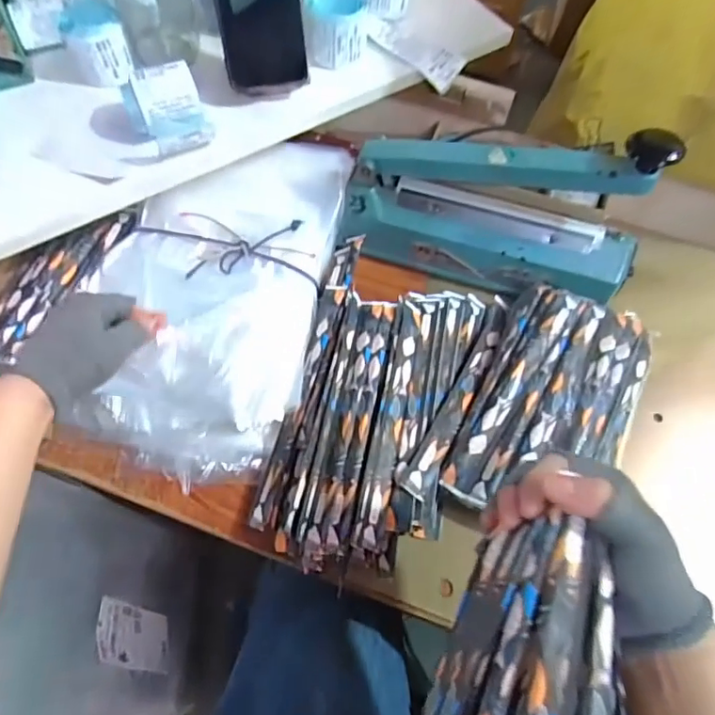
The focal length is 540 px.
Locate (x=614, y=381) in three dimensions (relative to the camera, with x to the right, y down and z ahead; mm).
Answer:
(243, 23, 513)

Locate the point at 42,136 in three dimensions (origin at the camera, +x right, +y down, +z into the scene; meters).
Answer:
(-0.298, -0.209, 0.513)

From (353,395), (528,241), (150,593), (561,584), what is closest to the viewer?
(561,584)

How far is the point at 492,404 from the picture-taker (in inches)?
19.61

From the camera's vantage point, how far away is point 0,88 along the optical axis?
53.9 cm

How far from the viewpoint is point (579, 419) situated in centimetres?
48.7

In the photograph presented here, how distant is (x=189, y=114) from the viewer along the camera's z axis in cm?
49.5

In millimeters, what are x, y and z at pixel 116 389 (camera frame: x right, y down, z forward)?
(-215, 29, 483)

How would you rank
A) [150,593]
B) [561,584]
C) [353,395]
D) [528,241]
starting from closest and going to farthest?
[561,584] < [353,395] < [528,241] < [150,593]

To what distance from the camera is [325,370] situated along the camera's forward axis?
49.9 cm

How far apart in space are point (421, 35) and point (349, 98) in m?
0.118

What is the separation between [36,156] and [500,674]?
554 millimetres

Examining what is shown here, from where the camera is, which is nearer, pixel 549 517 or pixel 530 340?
pixel 549 517

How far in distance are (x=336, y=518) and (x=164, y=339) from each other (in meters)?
0.216

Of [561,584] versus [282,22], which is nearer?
[561,584]

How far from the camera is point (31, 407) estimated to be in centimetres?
36.3

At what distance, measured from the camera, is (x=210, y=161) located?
1.746 feet

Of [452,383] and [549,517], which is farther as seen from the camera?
[452,383]

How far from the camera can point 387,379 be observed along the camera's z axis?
1.642 ft

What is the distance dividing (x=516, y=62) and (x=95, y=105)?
1367mm

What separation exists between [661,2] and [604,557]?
51.5 centimetres

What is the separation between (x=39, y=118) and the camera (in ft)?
1.724

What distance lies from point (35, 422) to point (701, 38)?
2.050 ft
